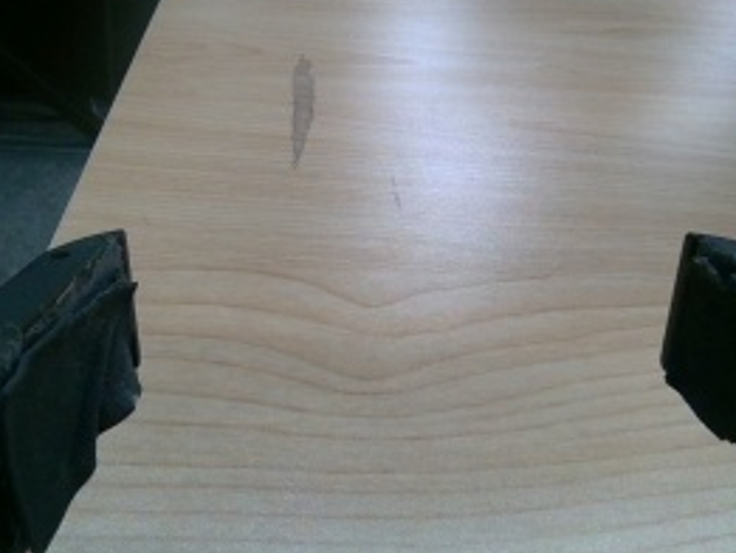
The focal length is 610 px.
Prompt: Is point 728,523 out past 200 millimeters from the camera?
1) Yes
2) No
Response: 2

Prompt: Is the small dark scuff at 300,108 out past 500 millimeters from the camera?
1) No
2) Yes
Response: 1

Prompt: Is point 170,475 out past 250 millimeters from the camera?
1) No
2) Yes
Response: 1

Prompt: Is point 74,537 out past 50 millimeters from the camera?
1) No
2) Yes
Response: 2

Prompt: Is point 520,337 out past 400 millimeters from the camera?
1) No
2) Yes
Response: 1

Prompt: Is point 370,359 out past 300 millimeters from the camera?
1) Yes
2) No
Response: 2

